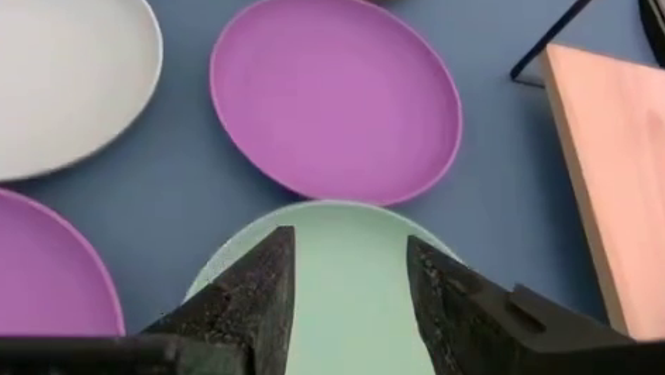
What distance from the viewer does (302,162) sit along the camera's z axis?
1.053 ft

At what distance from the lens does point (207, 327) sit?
6.1 cm

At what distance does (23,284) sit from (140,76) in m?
0.146

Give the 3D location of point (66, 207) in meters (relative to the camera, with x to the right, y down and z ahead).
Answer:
(-0.158, 0.012, 0.261)

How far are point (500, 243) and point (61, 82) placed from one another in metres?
0.329

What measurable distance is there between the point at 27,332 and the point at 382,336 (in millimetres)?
195

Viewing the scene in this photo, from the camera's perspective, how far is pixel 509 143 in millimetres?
396

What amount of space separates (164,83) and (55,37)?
8.1 cm

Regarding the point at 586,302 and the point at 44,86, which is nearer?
the point at 44,86

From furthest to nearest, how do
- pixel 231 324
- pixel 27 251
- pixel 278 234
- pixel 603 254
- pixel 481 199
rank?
pixel 481 199 > pixel 603 254 > pixel 27 251 > pixel 278 234 > pixel 231 324

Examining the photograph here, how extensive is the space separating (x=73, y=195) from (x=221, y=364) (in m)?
0.261

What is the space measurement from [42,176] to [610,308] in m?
0.365

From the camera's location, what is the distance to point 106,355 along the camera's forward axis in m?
0.036

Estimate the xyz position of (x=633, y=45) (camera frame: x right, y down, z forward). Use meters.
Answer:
(0.327, -0.155, 0.512)

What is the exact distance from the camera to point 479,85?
0.415m

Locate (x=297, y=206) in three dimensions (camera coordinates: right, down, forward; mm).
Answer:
(-22, 11, 280)

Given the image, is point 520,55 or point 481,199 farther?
point 520,55

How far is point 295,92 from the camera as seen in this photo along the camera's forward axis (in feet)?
1.136

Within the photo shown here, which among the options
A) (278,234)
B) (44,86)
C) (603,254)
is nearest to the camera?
(278,234)

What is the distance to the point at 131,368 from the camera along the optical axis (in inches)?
1.42

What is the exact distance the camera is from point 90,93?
0.291m

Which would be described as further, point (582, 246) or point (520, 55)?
point (520, 55)

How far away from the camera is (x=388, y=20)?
388 mm
